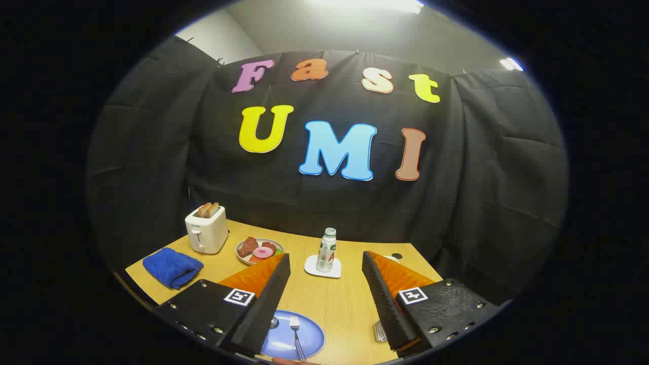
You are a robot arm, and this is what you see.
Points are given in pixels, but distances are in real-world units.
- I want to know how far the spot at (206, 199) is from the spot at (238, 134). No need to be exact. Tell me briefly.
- Close to 505 mm.
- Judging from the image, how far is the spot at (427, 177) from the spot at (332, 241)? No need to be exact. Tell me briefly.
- About 596 mm apart.
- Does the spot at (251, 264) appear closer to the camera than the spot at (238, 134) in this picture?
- Yes.
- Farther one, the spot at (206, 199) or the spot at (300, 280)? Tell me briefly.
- Farther: the spot at (206, 199)
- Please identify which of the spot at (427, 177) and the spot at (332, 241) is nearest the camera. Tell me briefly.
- It looks like the spot at (332, 241) is nearer.
